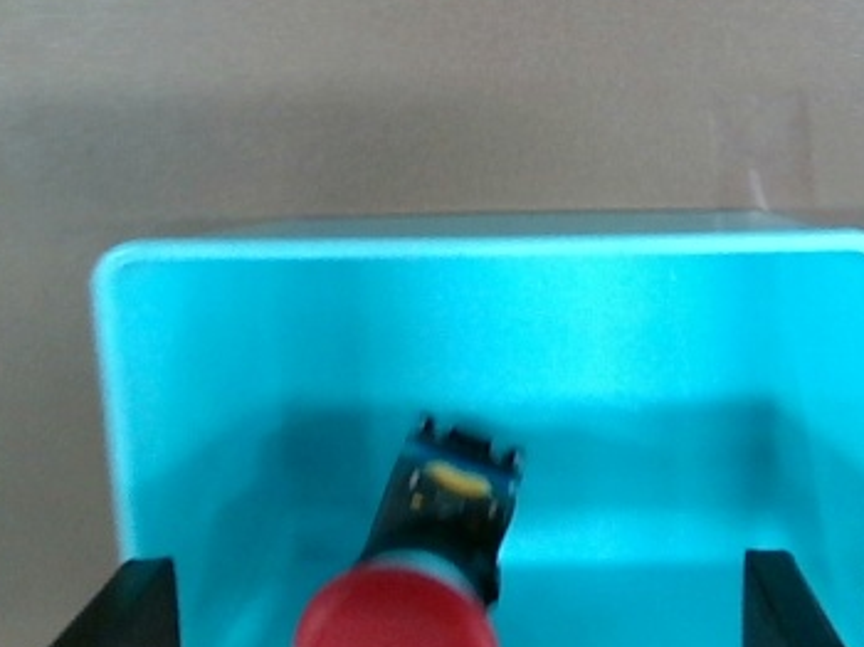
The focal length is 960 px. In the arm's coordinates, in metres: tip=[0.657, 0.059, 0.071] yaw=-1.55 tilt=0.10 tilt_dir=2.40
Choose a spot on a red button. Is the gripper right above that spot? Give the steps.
Red button: at (403, 640)
Where the gripper would land: (510, 399)
Error right in the picture ≈ -0.014 m
Error up in the picture ≈ -0.021 m
Picture right, in the arm's axes = (cos(yaw), sin(yaw)) = (cos(-1.55), sin(-1.55)) = (0.021, -1.000)
Picture up, in the arm's axes = (-sin(yaw), cos(yaw)) = (1.000, 0.021)
Move = error right · picture right + error up · picture up = -0.014 · (0.021, -1.000) + (-0.021) · (1.000, 0.021) = (-0.021, 0.014) m
New position = tip + move = (0.657, 0.059) + (-0.021, 0.014) = (0.636, 0.073) m
Distance to move = √((-0.021)² + 0.014²) = 0.025 m
Lined up (within 0.02 m)? 0.025 ≥ 0.02, so no
